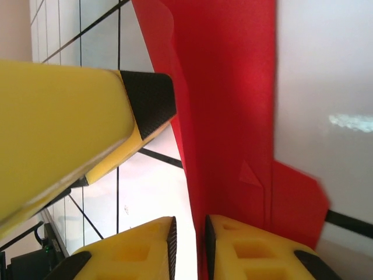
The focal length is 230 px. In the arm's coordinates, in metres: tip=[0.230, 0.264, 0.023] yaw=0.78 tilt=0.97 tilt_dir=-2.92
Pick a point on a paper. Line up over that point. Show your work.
Paper: pixel (233, 87)
Going straight down, the gripper lands at: (196, 226)
Offset right in the image ≈ 0.014 m
Offset up in the image ≈ 0.055 m
Image right, in the arm's axes = (cos(yaw), sin(yaw)) = (cos(0.78), sin(0.78)) = (0.711, 0.703)
Image up, in the arm's axes = (-sin(yaw), cos(yaw)) = (-0.703, 0.711)
Move = offset right * image right + offset up * image up = 0.014 * (0.711, 0.703) + 0.055 * (-0.703, 0.711) = (-0.029, 0.049) m
Target = tip + move = (0.230, 0.264) + (-0.029, 0.049) = (0.201, 0.313) m
Length of the move = sqrt((-0.029)^2 + 0.049^2) = 0.057 m
Already lined up (within 0.02 m)? 0.057 >= 0.02, so no
